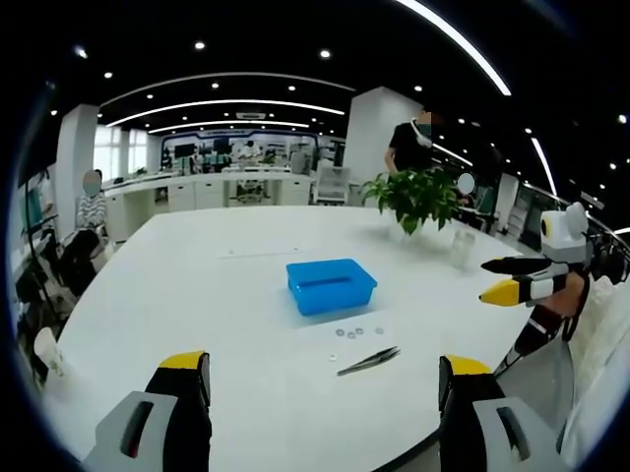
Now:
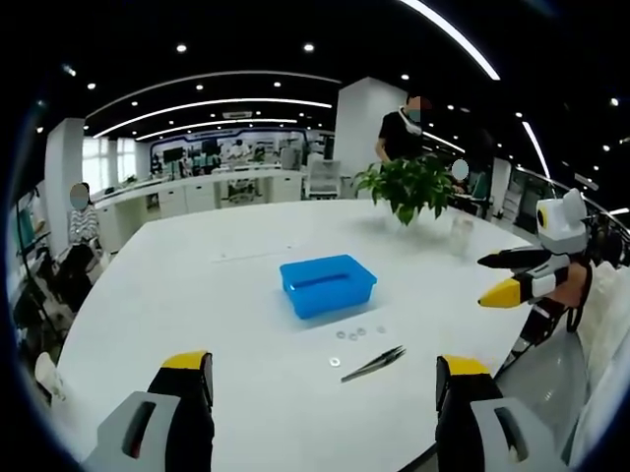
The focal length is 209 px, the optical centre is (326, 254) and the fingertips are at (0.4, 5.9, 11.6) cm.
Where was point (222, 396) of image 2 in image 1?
[221, 387]
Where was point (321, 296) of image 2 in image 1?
[324, 296]
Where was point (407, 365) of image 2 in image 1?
[402, 365]
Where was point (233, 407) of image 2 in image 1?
[231, 399]
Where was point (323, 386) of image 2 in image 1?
[320, 382]
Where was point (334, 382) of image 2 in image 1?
[330, 375]
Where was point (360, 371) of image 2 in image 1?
[355, 367]
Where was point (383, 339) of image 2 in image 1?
[380, 339]
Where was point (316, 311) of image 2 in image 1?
[318, 309]
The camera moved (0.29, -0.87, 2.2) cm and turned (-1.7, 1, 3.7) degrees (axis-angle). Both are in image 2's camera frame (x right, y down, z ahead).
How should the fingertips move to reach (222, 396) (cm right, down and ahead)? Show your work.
Same point in image 1: (221, 387)
Lens distortion: too large to triangulate
Depth ≈ 20.6 cm
Right of the camera ≈ -13.9 cm
Down from the camera ≈ 19.1 cm
From the fingertips = (right, down, depth) − fingertips = (-13.9, 19.1, 20.6) − (0.4, 5.9, 11.6) = (-14.3, 13.2, 9.0) cm
Between the fingers? no
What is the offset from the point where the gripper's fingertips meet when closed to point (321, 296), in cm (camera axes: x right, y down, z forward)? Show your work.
Same point in image 1: (324, 296)
Lens distortion: small
With the camera's turn undone = (324, 296) rotated by (1.7, -1, -3.7) degrees = (323, 290)
Shift in y = 290 − 296 = -6 px, too small to triangulate
Depth ≈ 35.2 cm
Right of the camera = (x − centre x) × depth / focal length = (321 − 326) × 35.2 / 209 = -0.8 cm
Down from the camera = (y − centre y) × depth / focal length = (296 − 254) × 35.2 / 209 = 7.1 cm
From the fingertips = (right, down, depth) − fingertips = (-0.8, 7.1, 35.2) − (0.4, 5.9, 11.6) = (-1.2, 1.2, 23.6) cm
Between the fingers? no
